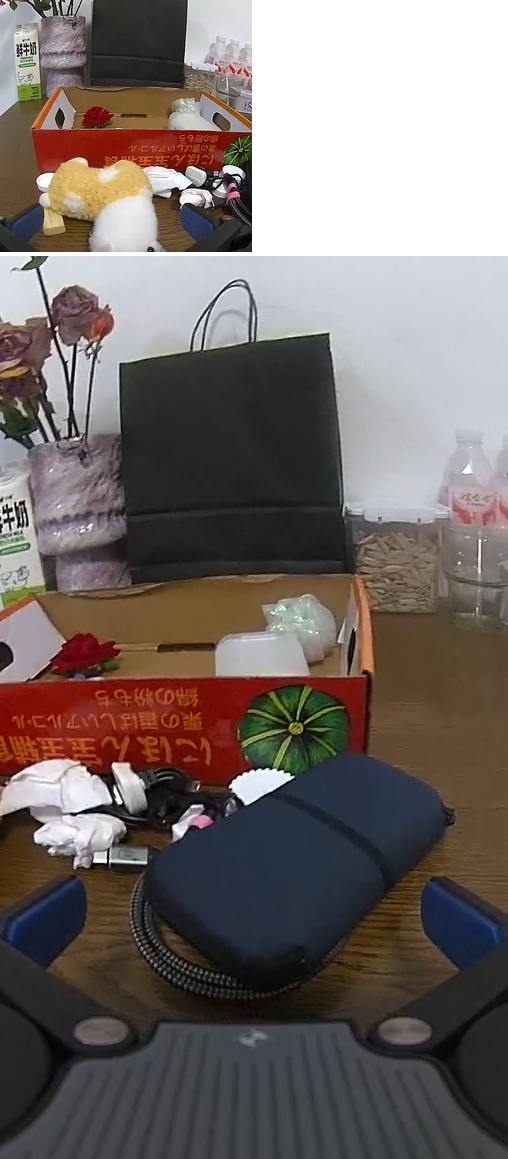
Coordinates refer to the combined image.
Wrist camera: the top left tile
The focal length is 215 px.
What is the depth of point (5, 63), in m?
0.626
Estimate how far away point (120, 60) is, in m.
0.537
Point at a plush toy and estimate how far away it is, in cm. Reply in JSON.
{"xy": [102, 198], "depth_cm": 18.6}
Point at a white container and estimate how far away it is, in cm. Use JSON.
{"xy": [189, 123], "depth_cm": 35.4}
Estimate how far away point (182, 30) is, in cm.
48.3
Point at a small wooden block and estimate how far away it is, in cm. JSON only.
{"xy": [54, 223], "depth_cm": 19.9}
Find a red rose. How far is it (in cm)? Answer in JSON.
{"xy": [97, 116], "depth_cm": 39.9}
